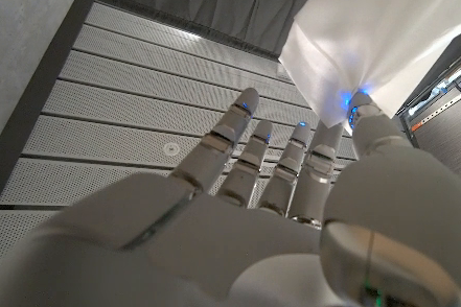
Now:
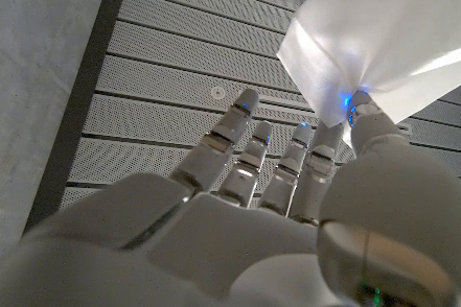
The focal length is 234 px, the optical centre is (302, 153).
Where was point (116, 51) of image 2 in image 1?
[53, 111]
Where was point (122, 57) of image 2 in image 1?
[60, 117]
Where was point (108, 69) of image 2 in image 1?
[41, 130]
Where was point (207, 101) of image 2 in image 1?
[159, 159]
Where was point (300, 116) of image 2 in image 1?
hidden
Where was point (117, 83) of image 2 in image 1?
[51, 144]
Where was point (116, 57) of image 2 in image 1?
[52, 117]
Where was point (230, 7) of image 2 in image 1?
[185, 68]
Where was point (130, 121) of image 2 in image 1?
[64, 186]
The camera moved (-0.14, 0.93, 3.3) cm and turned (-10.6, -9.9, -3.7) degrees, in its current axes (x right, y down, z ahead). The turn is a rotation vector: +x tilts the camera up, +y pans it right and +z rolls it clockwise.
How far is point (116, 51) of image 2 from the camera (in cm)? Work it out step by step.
Same point in image 1: (53, 111)
Lens distortion: small, but non-square pixels can throw off triangulation
Estimated depth ≈ 114.3 cm
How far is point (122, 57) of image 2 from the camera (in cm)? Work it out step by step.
Same point in image 1: (60, 117)
Lens distortion: small, but non-square pixels can throw off triangulation
Estimated depth ≈ 114.5 cm
